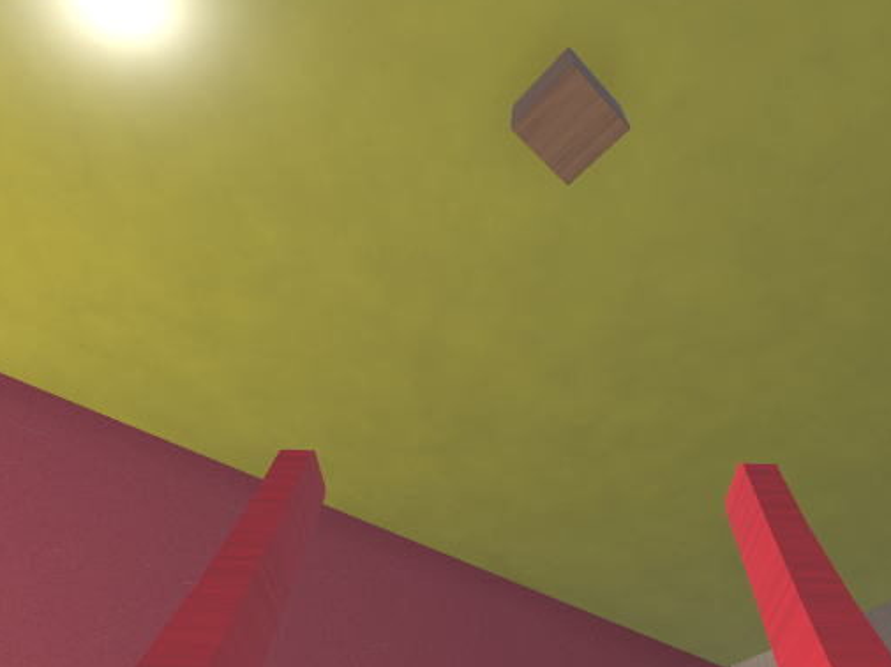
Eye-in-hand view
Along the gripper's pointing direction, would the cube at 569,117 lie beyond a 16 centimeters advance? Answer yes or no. yes
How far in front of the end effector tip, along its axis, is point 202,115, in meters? 0.352 meters
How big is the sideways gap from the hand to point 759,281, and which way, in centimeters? 21.3 centimeters right
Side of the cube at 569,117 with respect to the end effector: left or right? right
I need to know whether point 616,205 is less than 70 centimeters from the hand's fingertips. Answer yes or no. yes
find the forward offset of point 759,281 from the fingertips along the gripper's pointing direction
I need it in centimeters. 36.2 centimeters
